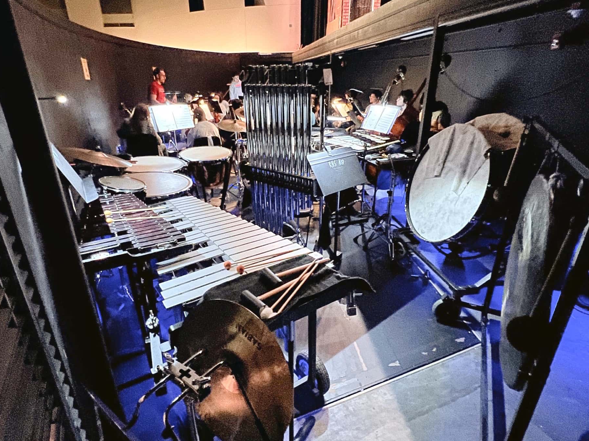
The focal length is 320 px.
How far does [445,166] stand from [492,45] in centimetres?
318

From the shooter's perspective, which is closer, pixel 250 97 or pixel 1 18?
pixel 1 18

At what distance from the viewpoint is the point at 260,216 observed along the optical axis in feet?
13.8

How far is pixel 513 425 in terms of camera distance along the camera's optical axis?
174 cm

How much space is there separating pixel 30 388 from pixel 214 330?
0.79m

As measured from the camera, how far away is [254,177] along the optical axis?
3.92 metres

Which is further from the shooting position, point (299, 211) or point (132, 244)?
point (299, 211)

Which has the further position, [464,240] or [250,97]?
[464,240]

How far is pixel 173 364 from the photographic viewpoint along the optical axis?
1.33m

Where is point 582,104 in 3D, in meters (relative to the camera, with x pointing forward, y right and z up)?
(3.75, 3.24, 1.31)

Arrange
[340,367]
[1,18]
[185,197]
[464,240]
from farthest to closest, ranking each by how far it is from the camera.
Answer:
[464,240], [185,197], [340,367], [1,18]

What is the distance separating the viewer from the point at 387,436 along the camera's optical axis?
2.28 m

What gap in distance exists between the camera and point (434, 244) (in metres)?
3.68

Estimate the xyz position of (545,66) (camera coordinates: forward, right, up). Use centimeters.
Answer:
(415, 313, 193)

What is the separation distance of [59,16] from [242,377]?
211 inches

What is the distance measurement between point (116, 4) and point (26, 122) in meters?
15.5

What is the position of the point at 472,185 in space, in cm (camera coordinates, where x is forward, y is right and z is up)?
(280, 151, 30)

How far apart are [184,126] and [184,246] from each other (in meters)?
5.01

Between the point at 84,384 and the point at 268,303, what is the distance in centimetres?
114

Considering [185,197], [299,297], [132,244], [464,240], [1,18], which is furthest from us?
[464,240]

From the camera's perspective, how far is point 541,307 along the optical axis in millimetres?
1541

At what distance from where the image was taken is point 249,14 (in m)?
12.7

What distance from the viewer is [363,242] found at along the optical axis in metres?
4.98
